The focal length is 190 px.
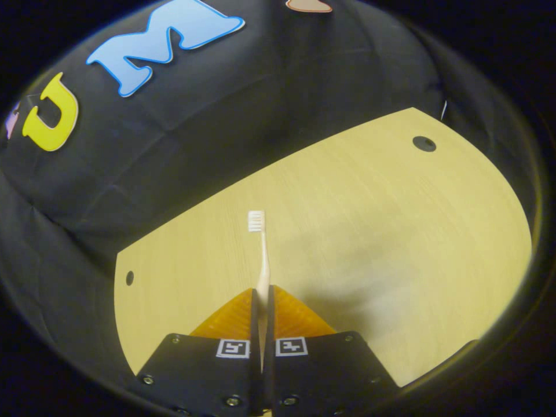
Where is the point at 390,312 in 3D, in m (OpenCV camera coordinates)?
(0.156, 0.155, 0.178)

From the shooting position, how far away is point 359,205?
293 millimetres

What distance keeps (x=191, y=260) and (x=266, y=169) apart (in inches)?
11.45

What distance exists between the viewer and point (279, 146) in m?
0.492

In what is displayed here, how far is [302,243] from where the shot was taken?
11.50 inches

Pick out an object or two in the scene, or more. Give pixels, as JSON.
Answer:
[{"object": "toothbrush", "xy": [263, 260]}]

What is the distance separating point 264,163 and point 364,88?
1.323 ft

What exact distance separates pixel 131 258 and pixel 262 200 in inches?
18.82

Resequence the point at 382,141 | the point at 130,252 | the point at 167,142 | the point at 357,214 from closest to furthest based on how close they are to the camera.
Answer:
the point at 357,214, the point at 382,141, the point at 167,142, the point at 130,252

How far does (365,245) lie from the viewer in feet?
0.821

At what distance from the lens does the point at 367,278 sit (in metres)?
0.222

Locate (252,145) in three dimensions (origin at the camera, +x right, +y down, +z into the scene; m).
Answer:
(-0.066, -0.196, 0.475)

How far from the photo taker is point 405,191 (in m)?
0.269

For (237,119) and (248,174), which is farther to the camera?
(248,174)

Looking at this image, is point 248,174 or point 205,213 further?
point 248,174

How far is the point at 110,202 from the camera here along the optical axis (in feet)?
1.584

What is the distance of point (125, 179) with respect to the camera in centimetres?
44.1

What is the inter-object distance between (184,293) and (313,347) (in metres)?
0.337
